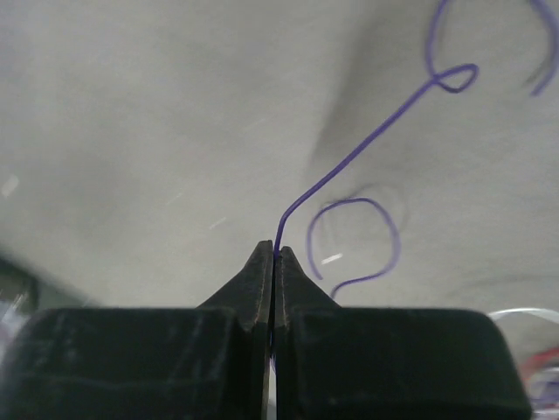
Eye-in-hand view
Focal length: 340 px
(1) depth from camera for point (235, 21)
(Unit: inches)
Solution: 6.5in
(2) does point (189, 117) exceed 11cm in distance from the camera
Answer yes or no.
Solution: yes
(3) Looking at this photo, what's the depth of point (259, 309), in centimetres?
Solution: 7.7cm
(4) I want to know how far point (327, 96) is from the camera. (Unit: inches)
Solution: 6.6in
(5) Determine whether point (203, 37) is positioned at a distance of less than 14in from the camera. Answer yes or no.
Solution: yes
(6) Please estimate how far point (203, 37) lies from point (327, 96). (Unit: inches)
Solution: 2.8in
